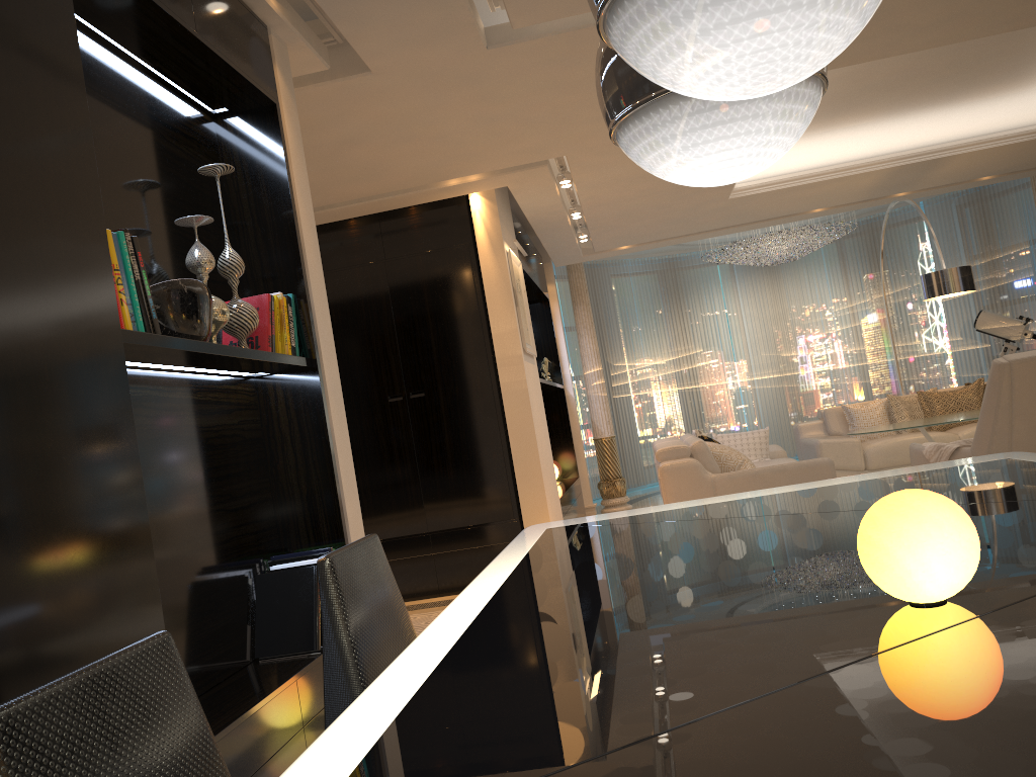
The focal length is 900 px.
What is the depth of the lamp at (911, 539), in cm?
99.7
